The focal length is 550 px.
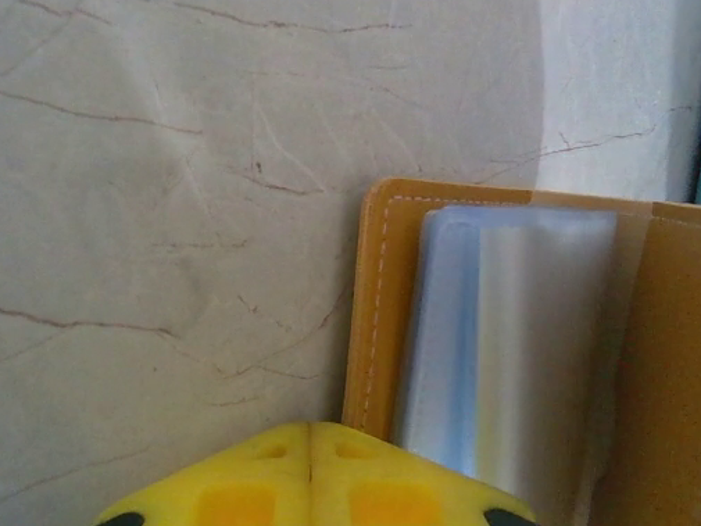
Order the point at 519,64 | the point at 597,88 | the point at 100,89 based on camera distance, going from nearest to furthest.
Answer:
the point at 100,89 < the point at 519,64 < the point at 597,88

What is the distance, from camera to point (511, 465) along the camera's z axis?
117mm

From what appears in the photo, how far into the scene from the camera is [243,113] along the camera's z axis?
7.3cm

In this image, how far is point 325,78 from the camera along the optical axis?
82 millimetres

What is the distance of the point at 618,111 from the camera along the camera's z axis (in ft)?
0.533

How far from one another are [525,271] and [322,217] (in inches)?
1.75

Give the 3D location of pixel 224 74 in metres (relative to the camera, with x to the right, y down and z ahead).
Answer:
(-0.017, -0.025, 0.070)

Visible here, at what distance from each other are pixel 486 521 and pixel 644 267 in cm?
8.3

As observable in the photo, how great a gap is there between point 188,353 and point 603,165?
136 millimetres

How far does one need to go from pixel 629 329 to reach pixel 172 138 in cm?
11.0

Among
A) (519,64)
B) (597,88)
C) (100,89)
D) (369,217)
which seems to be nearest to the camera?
(100,89)

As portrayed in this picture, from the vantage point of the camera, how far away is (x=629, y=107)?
168 mm

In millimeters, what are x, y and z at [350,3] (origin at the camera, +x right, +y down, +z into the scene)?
(0, -40, 83)

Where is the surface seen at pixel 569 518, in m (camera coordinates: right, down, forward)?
(0.053, 0.062, 0.137)

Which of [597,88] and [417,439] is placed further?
[597,88]

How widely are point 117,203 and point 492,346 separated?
7.3cm

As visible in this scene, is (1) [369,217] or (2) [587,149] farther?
(2) [587,149]

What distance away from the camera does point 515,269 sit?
0.106 meters

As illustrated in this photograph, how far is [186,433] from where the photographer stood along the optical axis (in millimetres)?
77

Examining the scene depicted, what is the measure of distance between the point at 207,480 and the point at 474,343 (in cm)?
5.4

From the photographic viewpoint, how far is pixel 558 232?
0.370 ft

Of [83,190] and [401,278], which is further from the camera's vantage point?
[401,278]

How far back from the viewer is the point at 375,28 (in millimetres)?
88
